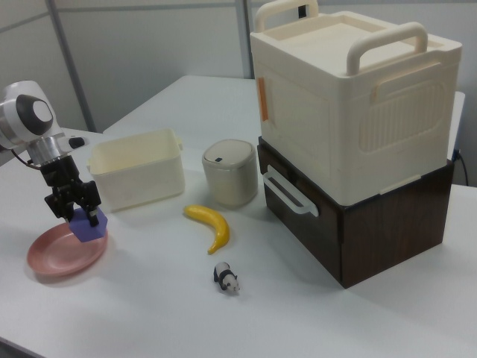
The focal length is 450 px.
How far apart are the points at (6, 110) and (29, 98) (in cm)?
5.4
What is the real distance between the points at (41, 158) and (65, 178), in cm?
6.6
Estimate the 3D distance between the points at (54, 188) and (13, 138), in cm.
18.3
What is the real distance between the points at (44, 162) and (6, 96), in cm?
16.3
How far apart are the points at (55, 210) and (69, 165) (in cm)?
12.6
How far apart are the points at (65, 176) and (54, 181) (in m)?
0.025
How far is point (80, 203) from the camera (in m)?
1.037
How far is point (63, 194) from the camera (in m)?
1.050
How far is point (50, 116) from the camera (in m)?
0.963
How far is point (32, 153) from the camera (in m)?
1.000
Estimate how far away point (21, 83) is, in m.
0.967
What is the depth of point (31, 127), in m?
0.905
